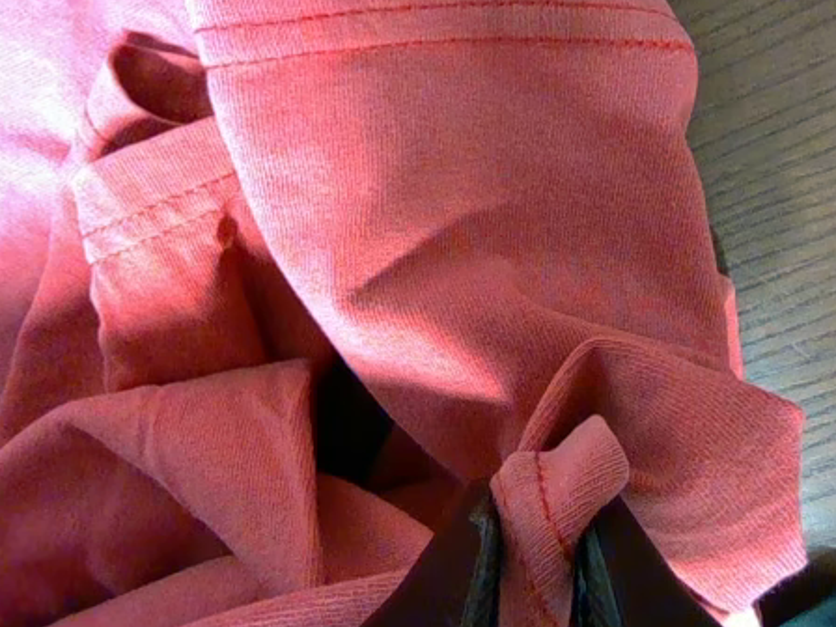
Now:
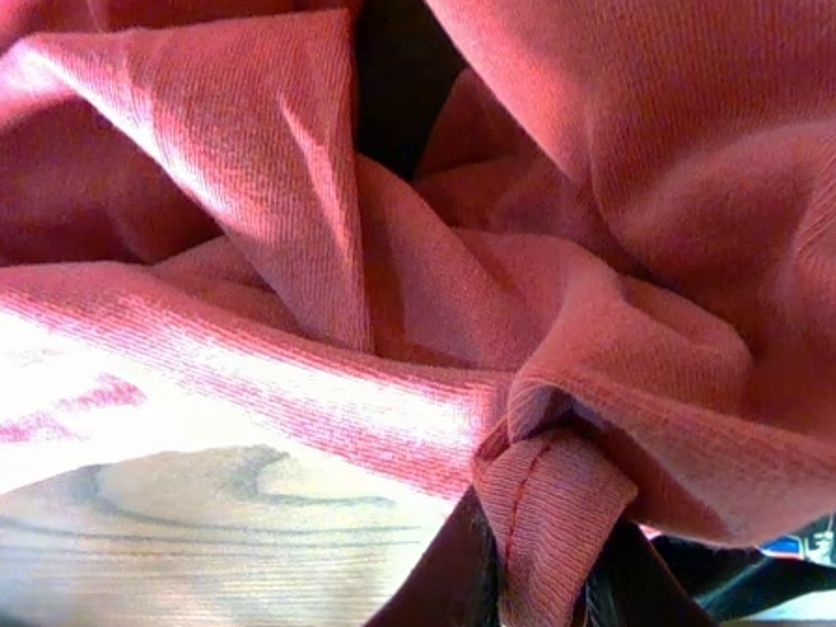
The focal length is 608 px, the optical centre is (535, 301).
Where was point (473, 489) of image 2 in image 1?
on the gripper
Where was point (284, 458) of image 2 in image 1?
out of view
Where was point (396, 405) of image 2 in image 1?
out of view
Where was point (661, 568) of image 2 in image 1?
on the gripper
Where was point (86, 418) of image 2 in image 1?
out of view
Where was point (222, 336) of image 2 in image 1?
out of view
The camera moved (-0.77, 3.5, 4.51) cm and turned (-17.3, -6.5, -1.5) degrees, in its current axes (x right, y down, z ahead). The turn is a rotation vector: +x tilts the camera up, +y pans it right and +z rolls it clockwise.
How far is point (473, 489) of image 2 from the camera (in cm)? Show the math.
Same point in image 1: it moves with the camera, so can't triangulate
Depth ≈ 8.7 cm
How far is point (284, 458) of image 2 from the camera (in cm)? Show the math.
Same point in image 1: out of view, so can't triangulate
Depth ≈ 24.4 cm
